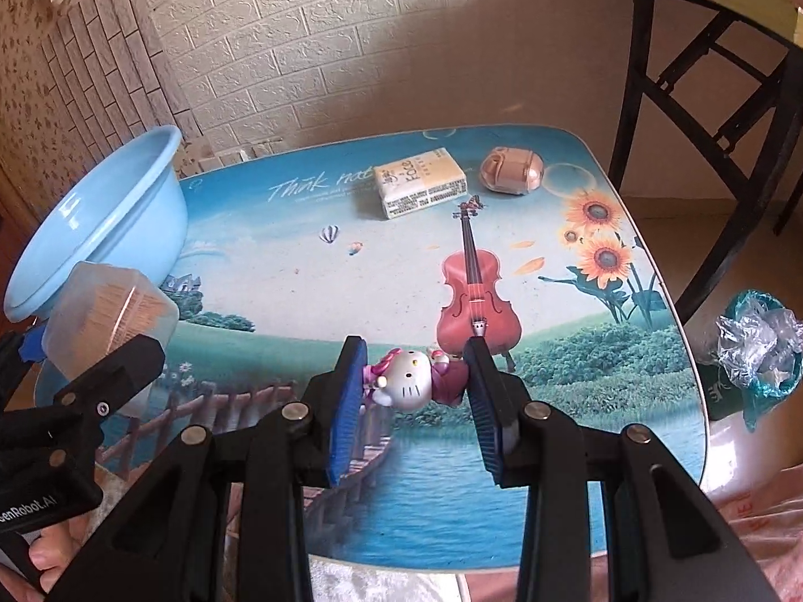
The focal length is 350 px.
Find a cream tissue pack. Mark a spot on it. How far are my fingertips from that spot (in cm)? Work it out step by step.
Where the fingertips would meet: at (416, 350), depth ≈ 12.9 cm
Cream tissue pack: at (420, 189), depth ≈ 24.5 cm
Ahead = object depth - fingertip depth = 24.5 - 12.9 = 11.6 cm
Right of the fingertips ≈ 0.3 cm
Down from the fingertips ≈ -8.3 cm
Total distance = √(ahead² + right² + down²) = √(11.6² + 0.3² + (-8.3)²) = 14.3 cm
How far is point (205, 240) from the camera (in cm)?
28.1
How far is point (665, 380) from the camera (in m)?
0.140
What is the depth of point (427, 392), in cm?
10.3
